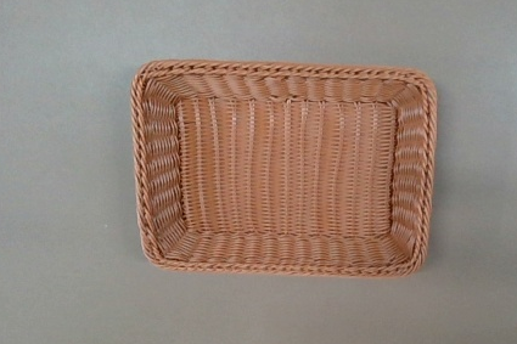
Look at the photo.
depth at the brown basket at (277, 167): 605 mm
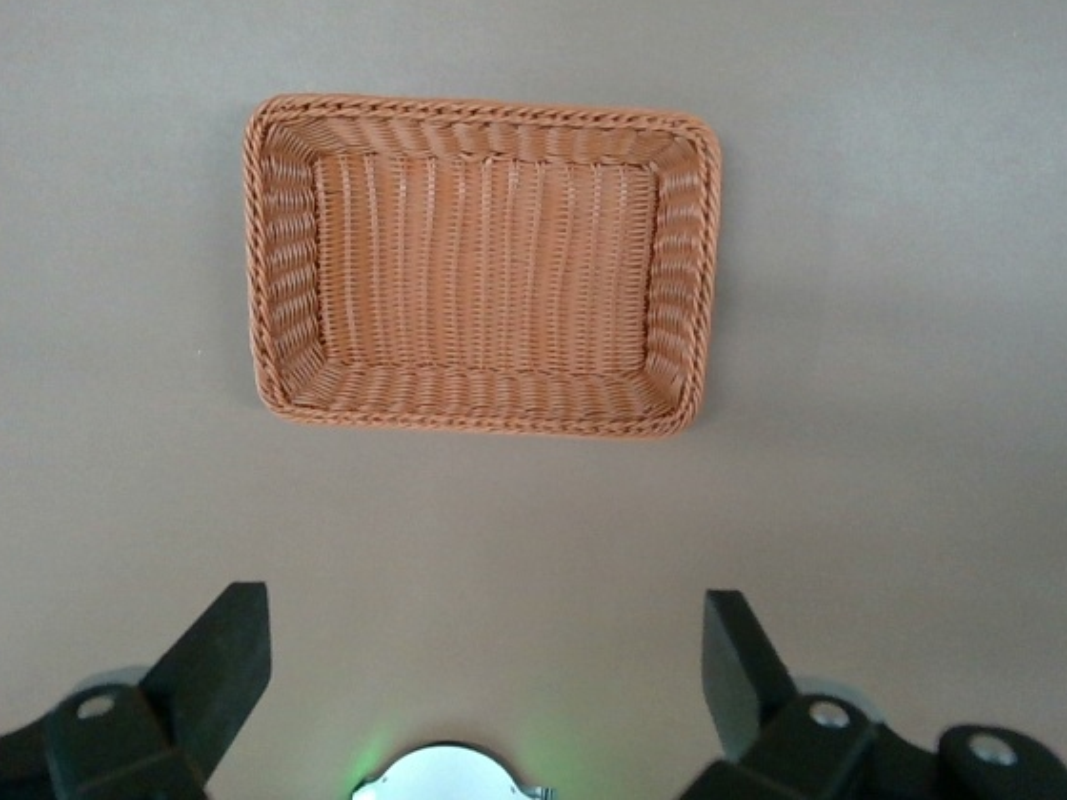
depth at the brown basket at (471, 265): 607 mm
